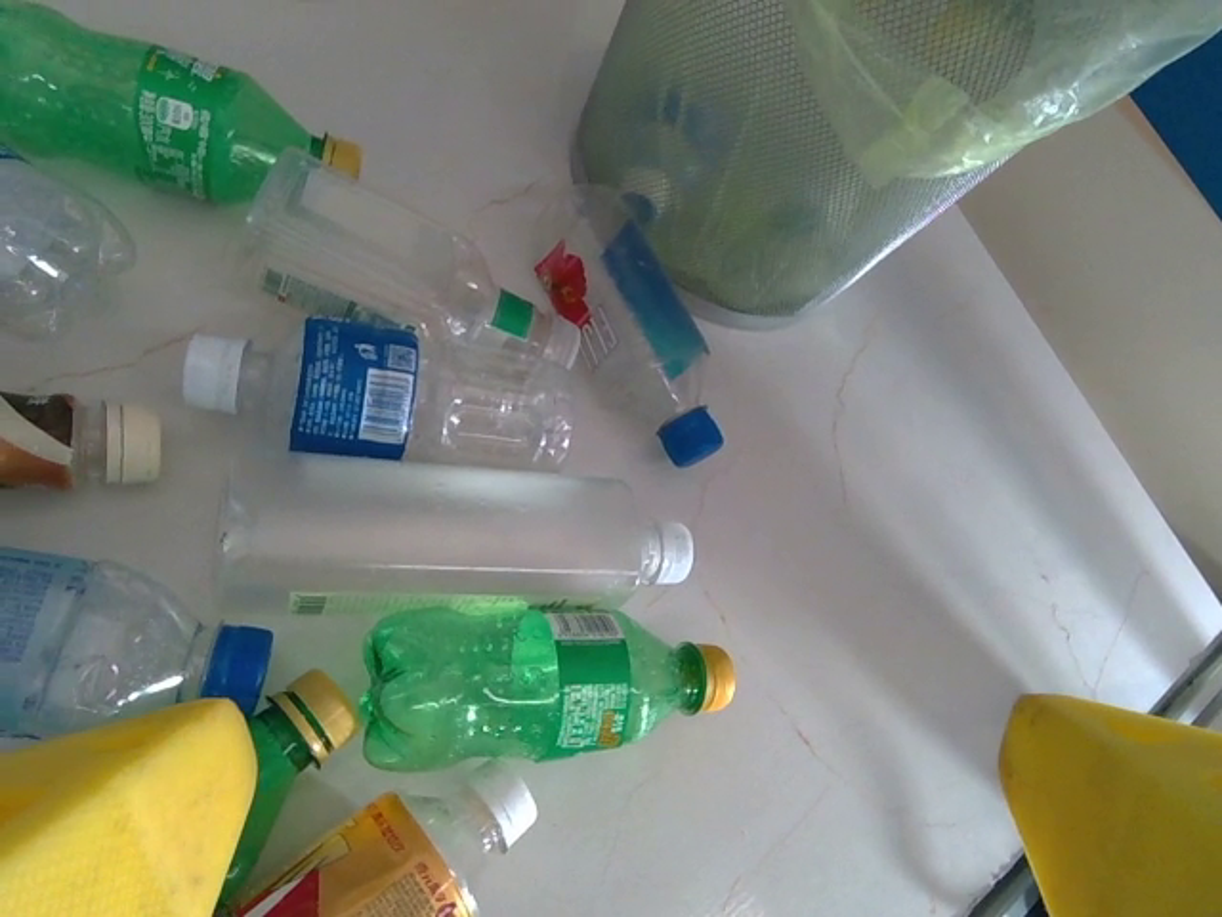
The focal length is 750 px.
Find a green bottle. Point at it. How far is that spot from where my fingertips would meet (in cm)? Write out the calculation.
Where the fingertips would meet: pixel (624, 736), depth ≈ 9.4 cm
Green bottle: pixel (149, 113), depth ≈ 32.1 cm
Forward = object depth - fingertip depth = 32.1 - 9.4 = 22.7 cm
Right of the fingertips ≈ -20.1 cm
Down from the fingertips ≈ -18.3 cm
Straight-line distance = √(forward² + right² + down²) = √(22.7² + (-20.1)² + (-18.3)²) = 35.4 cm
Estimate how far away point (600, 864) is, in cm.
32.5
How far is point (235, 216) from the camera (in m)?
0.372
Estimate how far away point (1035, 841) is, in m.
0.087
